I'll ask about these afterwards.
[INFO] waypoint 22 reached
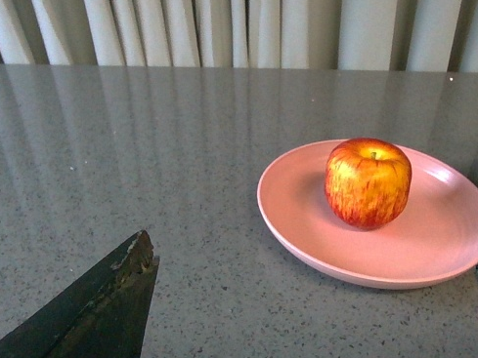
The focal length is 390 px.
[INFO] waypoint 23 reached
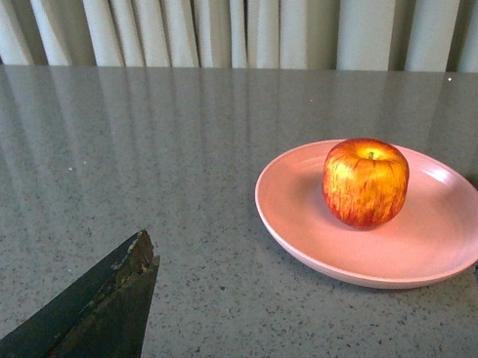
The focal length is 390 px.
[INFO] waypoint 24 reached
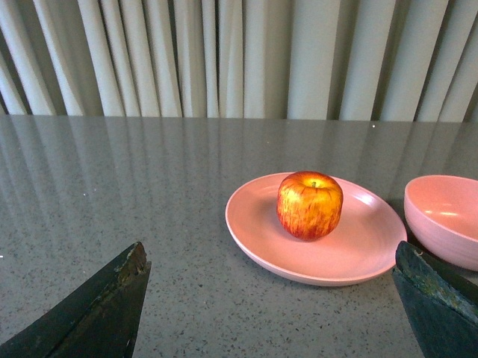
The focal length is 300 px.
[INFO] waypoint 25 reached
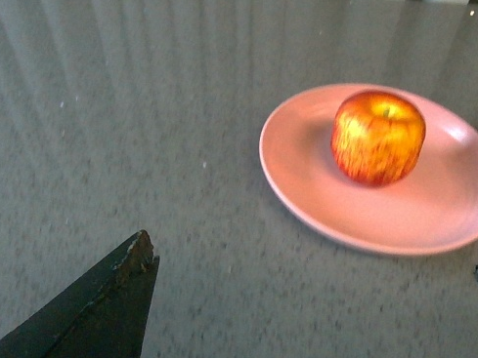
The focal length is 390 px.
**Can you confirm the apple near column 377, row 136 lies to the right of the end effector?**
yes

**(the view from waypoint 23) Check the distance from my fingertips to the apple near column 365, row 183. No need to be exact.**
around 0.20 m

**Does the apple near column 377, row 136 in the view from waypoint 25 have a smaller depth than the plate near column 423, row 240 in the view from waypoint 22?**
yes

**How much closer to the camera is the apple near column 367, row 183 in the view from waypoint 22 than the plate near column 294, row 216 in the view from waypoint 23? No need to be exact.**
0.04 m

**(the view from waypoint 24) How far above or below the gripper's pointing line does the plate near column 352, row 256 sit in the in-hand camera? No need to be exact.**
down: 0.15 m

